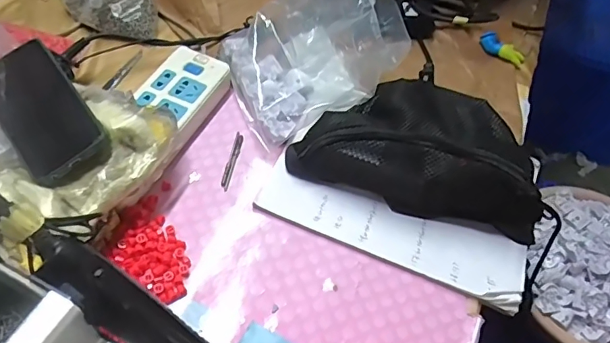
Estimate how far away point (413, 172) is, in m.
0.509
